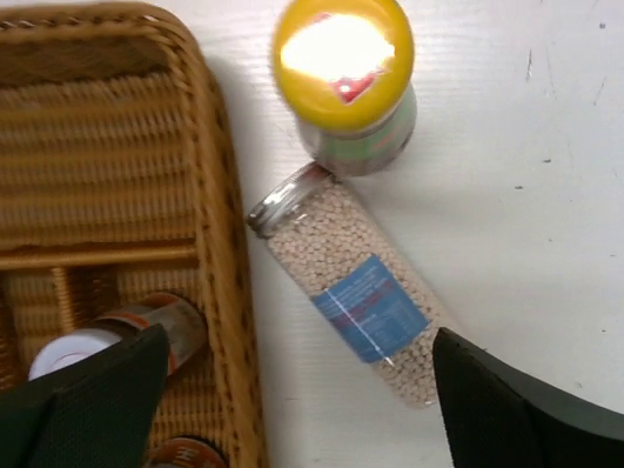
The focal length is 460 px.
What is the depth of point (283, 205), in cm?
24.7
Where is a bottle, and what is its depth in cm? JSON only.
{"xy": [343, 51], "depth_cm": 10.2}
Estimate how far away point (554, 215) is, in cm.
28.4
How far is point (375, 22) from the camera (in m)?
0.10
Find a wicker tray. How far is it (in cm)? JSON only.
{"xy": [92, 194], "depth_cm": 30.7}
